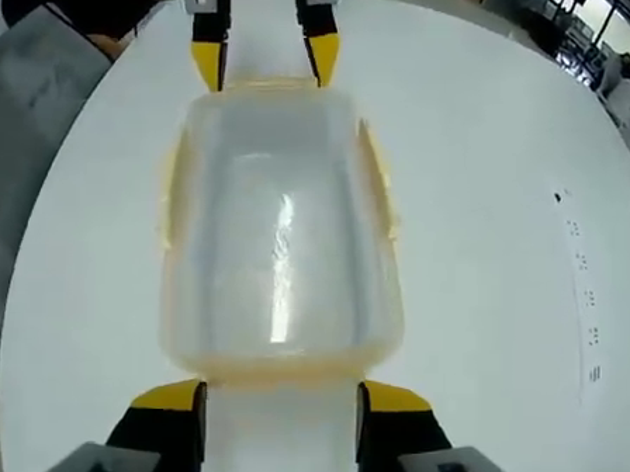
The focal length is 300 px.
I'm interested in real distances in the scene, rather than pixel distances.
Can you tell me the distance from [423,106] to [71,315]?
1.311 ft

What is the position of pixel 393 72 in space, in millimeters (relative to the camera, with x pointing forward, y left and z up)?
(321, -103, 203)

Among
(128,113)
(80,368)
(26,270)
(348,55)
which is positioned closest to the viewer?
(80,368)

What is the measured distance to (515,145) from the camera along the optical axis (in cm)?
29.3

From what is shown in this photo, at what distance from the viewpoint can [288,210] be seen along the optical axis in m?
0.222

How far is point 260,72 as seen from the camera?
0.298m

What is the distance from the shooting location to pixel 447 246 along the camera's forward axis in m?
0.223

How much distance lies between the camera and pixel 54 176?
0.716ft

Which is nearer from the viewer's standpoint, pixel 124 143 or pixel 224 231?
pixel 224 231

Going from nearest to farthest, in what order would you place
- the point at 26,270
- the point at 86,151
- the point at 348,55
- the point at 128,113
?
the point at 26,270, the point at 86,151, the point at 128,113, the point at 348,55

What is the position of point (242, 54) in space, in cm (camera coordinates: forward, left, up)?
(31.6, 8.5, 23.3)

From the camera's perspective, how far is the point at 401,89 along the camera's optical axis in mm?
306

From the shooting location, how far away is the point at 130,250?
19.6 cm

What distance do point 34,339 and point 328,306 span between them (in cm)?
24.6

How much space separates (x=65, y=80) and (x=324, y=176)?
397mm

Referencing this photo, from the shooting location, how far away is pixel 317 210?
0.736ft

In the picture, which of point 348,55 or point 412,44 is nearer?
point 348,55

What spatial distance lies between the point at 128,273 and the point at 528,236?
1.165ft

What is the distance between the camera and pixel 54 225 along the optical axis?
0.642 feet

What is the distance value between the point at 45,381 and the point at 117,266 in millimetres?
122

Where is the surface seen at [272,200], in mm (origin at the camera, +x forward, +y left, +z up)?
(224, 33, 28)

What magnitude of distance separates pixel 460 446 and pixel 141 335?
24.5 centimetres

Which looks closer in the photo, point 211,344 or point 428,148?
point 211,344
